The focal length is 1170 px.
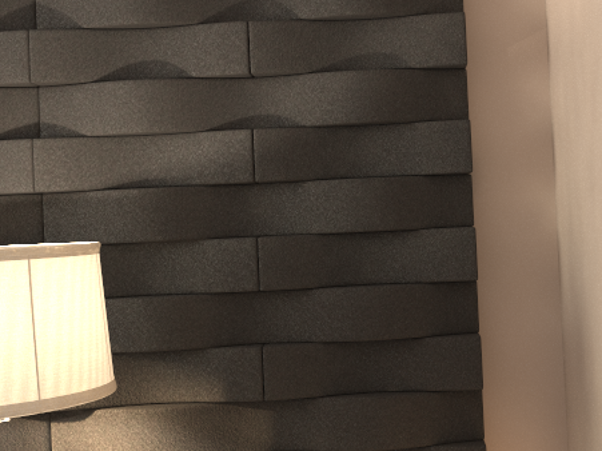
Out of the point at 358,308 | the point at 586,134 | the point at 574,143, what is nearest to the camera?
the point at 586,134

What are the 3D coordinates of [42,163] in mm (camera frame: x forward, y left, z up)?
(2204, 466, 114)

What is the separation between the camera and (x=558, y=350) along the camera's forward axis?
2.21 m

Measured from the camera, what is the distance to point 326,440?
85.8 inches

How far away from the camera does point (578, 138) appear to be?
1.83m

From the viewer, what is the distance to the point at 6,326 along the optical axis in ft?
5.42

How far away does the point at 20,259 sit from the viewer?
1.67m

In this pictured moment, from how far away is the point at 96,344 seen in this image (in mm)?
1780

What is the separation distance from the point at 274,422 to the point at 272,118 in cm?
56

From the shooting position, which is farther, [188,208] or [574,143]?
[188,208]

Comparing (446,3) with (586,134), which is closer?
(586,134)

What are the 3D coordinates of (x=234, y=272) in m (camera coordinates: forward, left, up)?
(2.18, 0.12, -0.09)

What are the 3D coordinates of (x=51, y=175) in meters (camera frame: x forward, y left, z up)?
(2.20, 0.45, 0.09)

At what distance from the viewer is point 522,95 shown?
2.22m

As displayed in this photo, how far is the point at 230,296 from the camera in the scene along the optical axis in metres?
2.21

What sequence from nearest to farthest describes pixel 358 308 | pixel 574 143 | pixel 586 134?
pixel 586 134, pixel 574 143, pixel 358 308

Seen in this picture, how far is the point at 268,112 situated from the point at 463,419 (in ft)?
2.22

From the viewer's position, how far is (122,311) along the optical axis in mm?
2196

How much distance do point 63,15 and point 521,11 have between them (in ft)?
2.82

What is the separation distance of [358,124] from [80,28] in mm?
542

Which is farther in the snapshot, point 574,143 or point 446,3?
point 446,3

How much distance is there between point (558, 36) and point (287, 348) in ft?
2.45

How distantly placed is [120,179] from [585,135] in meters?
0.90
